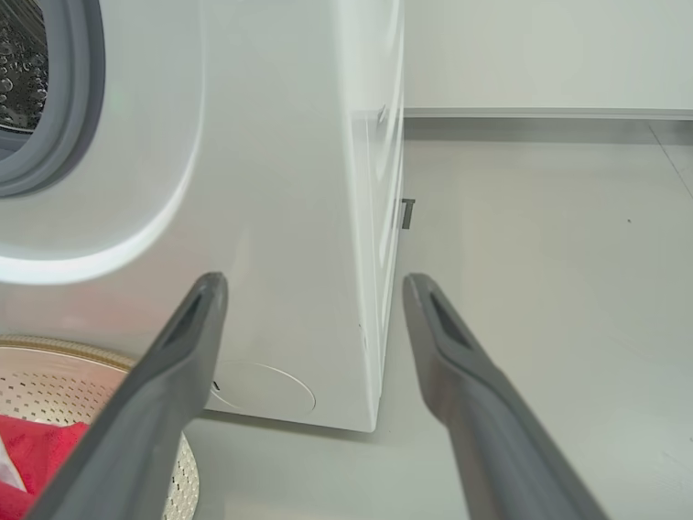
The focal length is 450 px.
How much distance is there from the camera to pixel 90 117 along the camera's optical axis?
27.1 cm

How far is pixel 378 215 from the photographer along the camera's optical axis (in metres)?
0.385

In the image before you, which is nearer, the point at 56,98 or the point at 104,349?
the point at 56,98

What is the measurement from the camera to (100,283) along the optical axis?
34.7 cm

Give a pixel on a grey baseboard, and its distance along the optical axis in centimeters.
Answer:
(535, 112), 84.6 centimeters

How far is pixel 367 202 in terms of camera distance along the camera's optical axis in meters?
0.314

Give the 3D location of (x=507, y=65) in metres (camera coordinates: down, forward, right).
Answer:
(-0.327, 0.794, 0.268)

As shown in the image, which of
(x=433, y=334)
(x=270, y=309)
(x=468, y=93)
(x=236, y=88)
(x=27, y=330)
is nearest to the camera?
(x=433, y=334)

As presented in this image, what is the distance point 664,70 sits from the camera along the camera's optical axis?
760 mm

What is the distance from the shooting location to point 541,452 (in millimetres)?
71

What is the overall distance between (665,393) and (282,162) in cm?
49.1

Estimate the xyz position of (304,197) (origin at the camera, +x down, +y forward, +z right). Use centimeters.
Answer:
(-3.8, 27.0, -2.6)

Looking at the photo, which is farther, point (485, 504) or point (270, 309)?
point (270, 309)

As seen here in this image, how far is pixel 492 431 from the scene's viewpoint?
2.93 inches

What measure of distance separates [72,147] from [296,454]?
36.4 cm

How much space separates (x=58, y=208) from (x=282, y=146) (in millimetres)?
205

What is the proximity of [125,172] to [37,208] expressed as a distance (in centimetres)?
9.9

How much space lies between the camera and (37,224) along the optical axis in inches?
13.40
